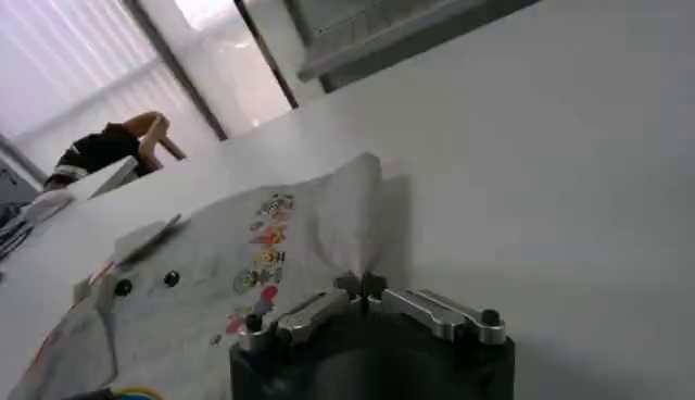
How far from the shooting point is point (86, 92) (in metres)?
1.86

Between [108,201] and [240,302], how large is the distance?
0.55 metres

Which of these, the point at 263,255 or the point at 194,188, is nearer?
the point at 263,255

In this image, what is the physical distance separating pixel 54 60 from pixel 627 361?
2.40 meters

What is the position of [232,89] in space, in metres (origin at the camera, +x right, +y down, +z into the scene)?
(-0.584, -0.575, 1.764)

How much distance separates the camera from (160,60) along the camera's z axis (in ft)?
5.62

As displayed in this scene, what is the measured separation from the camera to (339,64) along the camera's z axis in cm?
105.0

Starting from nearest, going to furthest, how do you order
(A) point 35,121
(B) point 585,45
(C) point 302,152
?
(B) point 585,45
(C) point 302,152
(A) point 35,121

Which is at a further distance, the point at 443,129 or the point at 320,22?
the point at 320,22

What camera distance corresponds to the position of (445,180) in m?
0.28

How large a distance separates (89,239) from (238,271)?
1.291ft

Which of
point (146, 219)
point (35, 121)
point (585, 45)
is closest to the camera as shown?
point (585, 45)

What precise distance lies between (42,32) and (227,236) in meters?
2.10

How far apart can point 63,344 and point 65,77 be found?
6.851 feet

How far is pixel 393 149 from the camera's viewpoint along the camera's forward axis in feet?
1.14

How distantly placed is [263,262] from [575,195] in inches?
8.62

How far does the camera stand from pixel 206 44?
1.64m

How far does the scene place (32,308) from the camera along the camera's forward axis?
43.5cm

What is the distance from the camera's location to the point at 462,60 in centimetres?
44.5

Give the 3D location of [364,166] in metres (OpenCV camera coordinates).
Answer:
(0.010, -0.032, 0.292)

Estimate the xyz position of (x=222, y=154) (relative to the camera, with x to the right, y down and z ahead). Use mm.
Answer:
(-205, -82, 568)

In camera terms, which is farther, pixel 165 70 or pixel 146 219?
pixel 165 70

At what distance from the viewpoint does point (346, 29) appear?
121.0cm
